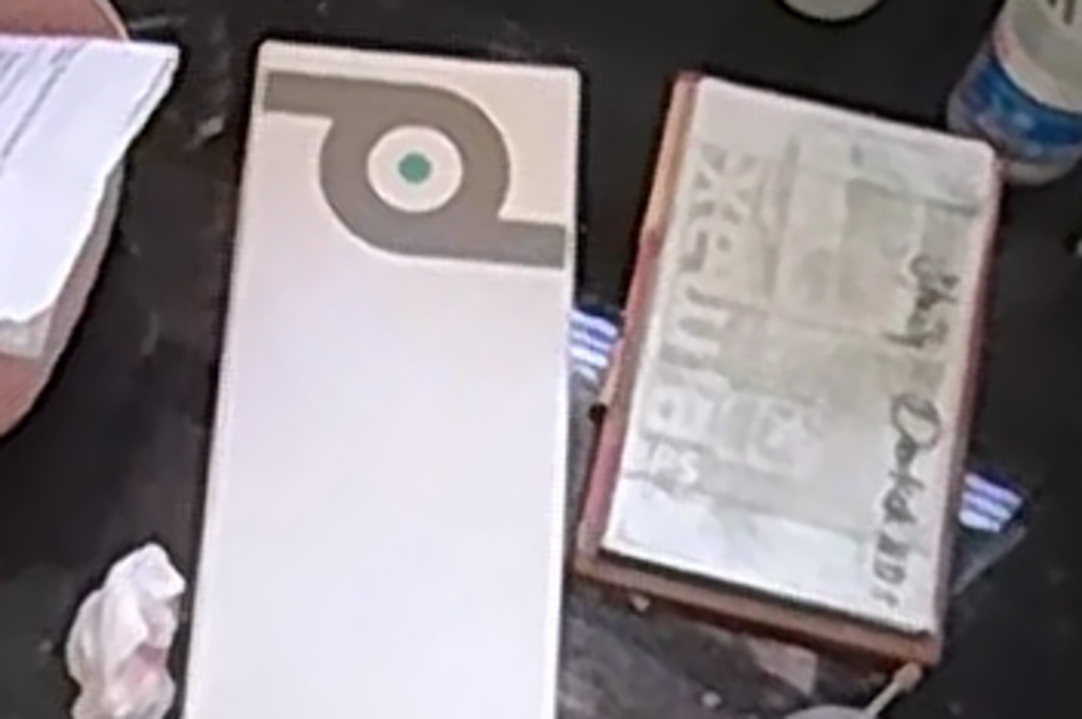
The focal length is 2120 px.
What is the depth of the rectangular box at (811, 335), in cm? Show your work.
Edges: (860, 113), (749, 631)
Physical size ≈ 14.1 cm
Apparent size = √((860 - 749)² + (631 - 113)²) = 530 px
Depth = focal length × physical size / apparent size = 2120 × 14.1 / 530 = 56.4 cm
